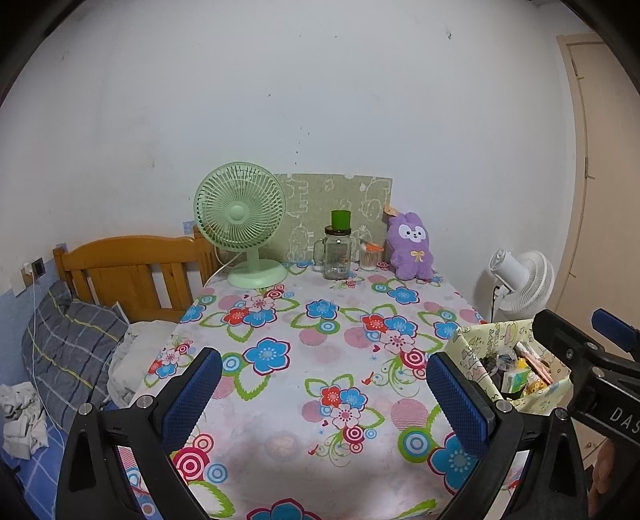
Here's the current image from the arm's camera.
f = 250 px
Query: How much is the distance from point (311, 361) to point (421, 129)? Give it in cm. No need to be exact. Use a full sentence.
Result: As the crow flies, point (311, 361) to point (421, 129) is 76cm.
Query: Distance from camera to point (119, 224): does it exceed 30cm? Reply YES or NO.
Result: YES.
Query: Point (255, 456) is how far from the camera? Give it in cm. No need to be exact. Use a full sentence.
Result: From the viewpoint of this photo, point (255, 456) is 24cm away.
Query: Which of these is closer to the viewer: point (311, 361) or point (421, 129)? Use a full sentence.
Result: Depth-wise, of point (311, 361) and point (421, 129), the nearer is point (311, 361).
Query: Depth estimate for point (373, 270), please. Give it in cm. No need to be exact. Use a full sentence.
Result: From the lens, point (373, 270) is about 76cm away.
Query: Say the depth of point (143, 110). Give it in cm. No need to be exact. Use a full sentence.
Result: In this image, the depth of point (143, 110) is roughly 53cm.
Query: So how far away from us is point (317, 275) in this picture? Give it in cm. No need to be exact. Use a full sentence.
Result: Point (317, 275) is at a depth of 72cm.
